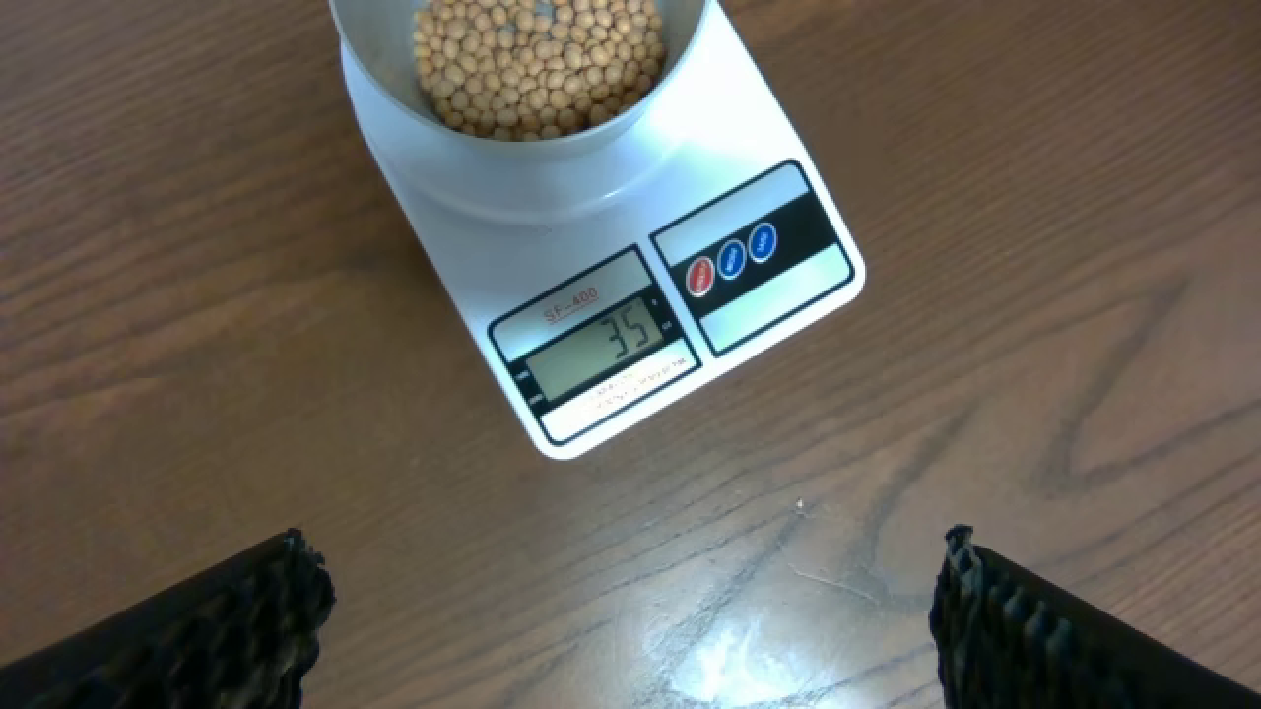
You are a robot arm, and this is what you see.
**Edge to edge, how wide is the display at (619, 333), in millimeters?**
approximately 18 millimeters

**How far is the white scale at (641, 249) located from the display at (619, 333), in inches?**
approximately 1.3 inches

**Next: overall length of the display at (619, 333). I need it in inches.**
approximately 2.0 inches

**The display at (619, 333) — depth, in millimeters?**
approximately 252 millimeters

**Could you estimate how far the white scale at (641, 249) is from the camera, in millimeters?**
approximately 251 millimeters

